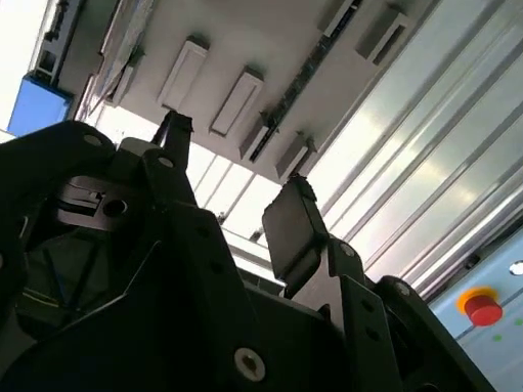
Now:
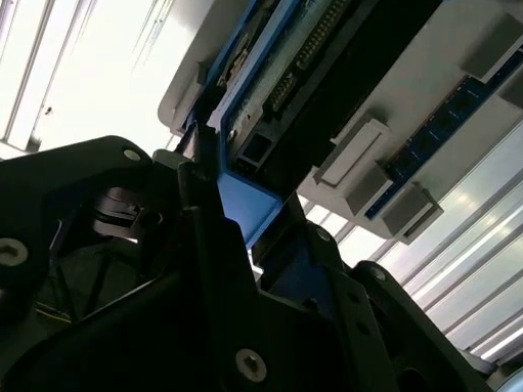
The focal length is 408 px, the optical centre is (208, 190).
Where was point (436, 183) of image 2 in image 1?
[318, 133]
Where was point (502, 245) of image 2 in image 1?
[390, 191]
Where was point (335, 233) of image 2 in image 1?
[239, 183]
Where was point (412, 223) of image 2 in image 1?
[294, 166]
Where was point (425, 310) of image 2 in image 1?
hidden
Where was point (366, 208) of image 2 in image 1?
[250, 153]
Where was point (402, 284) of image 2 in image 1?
hidden
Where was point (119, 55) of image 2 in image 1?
[31, 25]
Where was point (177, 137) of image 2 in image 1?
[89, 97]
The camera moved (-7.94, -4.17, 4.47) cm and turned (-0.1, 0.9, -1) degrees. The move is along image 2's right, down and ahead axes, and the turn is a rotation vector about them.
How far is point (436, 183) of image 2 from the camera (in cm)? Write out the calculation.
Match in image 1: (318, 133)
Lens distortion: small
With the camera's turn undone = (318, 133) rotated by (0.1, -0.9, 1) degrees = (312, 134)
Shift in x = 312 − 436 = -124 px
Pixels from centre = 312 − 208 = 104 px
Depth = (focal length × move right − pixels from centre × move ahead) / shift = (408 × (-7.94) − 104 × 4.47) / (-124) = (-3239.52 − 464.88) / (-124) = -3704.4 / (-124) = 29.9 cm
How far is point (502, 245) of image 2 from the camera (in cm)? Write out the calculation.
Match in image 1: (390, 191)
Lens distortion: small
With the camera's turn undone = (390, 191) rotated by (0.1, -0.9, 1) degrees = (382, 193)
Shift in x = 382 − 502 = -120 px
Pixels from centre = 382 − 208 = 174 px
Depth = (focal length × move right − pixels from centre × move ahead) / shift = (408 × (-7.94) − 174 × 4.47) / (-120) = (-3239.52 − 777.78) / (-120) = -4017.3 / (-120) = 33.5 cm
